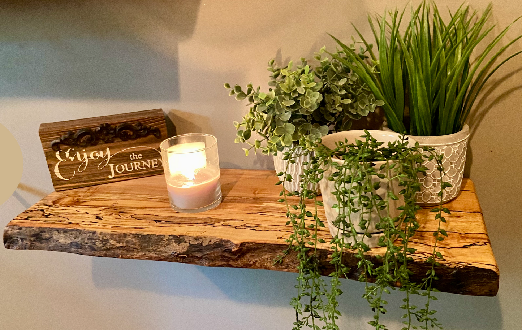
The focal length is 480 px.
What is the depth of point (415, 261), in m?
0.52
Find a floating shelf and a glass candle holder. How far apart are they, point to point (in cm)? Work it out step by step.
Floating shelf: at (234, 231), depth ≈ 58.1 cm
Glass candle holder: at (192, 171), depth ≈ 63.7 cm
Gap in the image plane ≈ 9.2 cm
Depth gap = 63.7 − 58.1 = 5.6 cm
Distance = √(gap in the image plane² + depth gap²) = √(9.2² + 5.6²) = 10.8 cm
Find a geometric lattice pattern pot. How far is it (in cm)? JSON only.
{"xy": [449, 165], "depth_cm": 57.7}
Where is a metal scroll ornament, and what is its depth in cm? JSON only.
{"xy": [105, 135], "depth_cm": 69.1}
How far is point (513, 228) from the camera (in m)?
0.67
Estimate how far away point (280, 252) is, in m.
0.56
